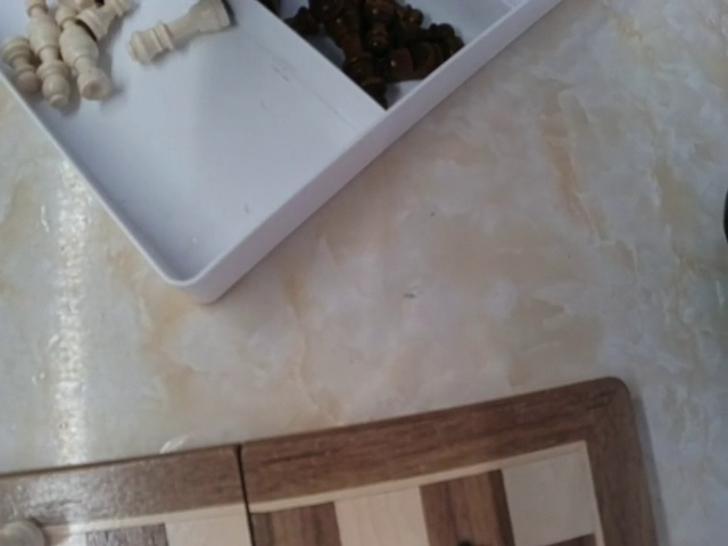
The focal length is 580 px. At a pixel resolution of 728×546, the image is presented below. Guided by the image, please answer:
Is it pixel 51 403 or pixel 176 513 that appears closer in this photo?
pixel 176 513

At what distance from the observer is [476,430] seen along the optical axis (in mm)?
197

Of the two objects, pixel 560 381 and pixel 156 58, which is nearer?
pixel 560 381

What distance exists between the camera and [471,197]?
0.246 m

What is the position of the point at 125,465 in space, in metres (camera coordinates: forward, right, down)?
(0.189, -0.081, 0.067)

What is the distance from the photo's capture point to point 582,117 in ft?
0.850

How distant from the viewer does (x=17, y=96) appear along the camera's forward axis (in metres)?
0.234

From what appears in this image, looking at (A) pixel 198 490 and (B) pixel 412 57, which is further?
(B) pixel 412 57

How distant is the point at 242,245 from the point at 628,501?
0.168 meters

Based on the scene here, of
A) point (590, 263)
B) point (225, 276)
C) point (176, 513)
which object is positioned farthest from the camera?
point (590, 263)

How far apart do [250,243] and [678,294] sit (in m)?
0.185

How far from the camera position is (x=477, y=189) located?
0.811 ft

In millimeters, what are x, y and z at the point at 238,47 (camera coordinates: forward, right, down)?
(258, -56, -106)

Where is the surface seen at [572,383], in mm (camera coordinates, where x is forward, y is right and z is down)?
(205, 79, 41)

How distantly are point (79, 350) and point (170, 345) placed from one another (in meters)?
0.039

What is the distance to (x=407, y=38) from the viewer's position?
248mm

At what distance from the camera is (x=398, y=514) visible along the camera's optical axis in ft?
0.620

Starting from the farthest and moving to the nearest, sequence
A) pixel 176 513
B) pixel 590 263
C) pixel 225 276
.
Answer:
pixel 590 263 → pixel 225 276 → pixel 176 513

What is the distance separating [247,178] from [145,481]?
128 millimetres

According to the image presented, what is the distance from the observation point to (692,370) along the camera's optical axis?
231 mm

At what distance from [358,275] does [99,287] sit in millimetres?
108

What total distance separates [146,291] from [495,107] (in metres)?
0.174

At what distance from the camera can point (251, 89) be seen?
0.828 ft
